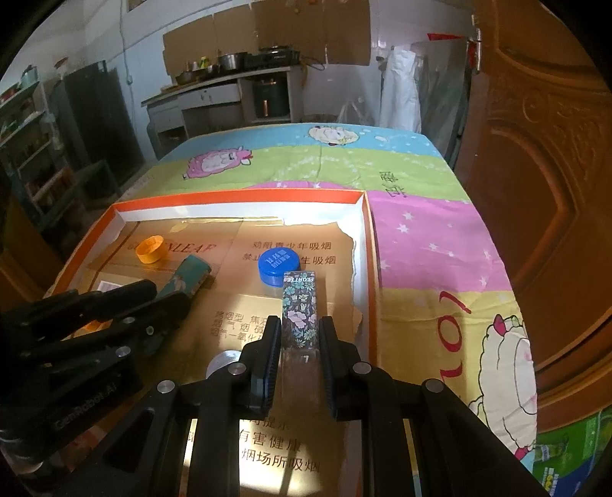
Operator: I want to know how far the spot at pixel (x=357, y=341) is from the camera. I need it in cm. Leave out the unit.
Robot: 13.1
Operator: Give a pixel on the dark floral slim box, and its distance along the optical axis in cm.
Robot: (x=300, y=310), 12.8 cm
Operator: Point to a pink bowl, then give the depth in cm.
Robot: No pink bowl visible
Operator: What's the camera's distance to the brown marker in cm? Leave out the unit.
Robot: Not visible
